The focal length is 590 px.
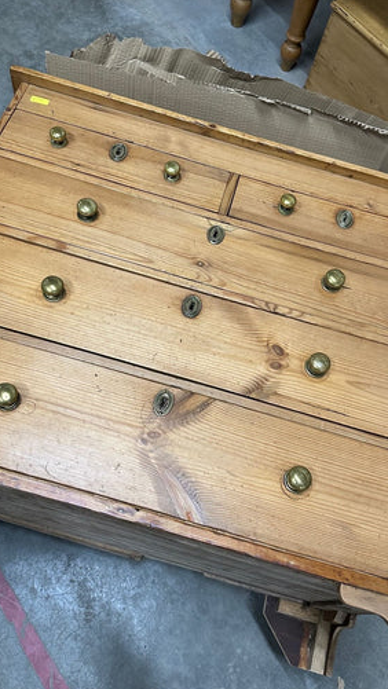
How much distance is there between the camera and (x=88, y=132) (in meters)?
1.60

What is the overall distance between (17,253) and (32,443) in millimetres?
469

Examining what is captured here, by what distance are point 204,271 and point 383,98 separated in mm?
1432

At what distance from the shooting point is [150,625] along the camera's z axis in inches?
71.2

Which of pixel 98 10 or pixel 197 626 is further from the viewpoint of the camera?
pixel 98 10

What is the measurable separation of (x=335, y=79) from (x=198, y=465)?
1988 mm

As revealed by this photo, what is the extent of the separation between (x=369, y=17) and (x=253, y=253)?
56.3 inches

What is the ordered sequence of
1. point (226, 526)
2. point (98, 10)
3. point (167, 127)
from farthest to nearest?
point (98, 10) → point (167, 127) → point (226, 526)

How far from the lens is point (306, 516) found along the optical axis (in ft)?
4.02

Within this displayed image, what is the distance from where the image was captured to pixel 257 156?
5.35 ft

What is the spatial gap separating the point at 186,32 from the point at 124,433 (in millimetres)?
2328

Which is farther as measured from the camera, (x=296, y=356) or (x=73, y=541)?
(x=73, y=541)

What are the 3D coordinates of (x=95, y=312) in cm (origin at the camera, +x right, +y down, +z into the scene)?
(-23, -7, 136)

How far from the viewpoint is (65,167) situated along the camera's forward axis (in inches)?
60.4

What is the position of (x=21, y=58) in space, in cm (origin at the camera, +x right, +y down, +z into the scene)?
(-78, -130, 262)

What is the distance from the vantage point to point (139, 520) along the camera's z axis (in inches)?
46.4

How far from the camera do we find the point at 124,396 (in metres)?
1.28

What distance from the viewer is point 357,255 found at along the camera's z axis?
4.98 feet

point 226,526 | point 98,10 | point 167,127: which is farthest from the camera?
point 98,10

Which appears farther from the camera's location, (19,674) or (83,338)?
(19,674)

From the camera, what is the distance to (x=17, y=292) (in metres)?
1.37

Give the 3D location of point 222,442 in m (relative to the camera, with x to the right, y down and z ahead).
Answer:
(0.06, 0.21, 1.27)

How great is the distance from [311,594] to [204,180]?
111 cm
